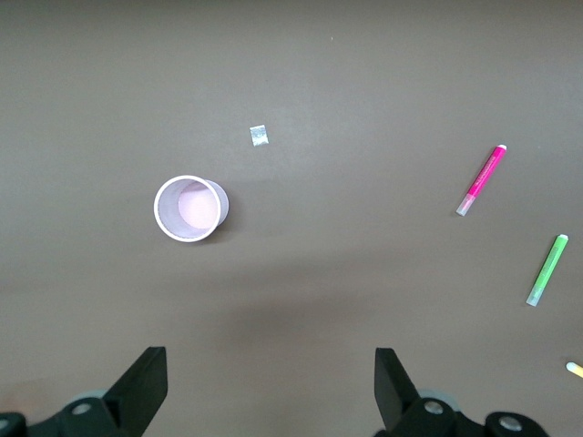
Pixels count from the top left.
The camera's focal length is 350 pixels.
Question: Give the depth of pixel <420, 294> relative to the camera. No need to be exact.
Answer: ~593 mm

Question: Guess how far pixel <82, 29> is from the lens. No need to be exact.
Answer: ~521 mm

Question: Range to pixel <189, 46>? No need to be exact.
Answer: ~529 mm

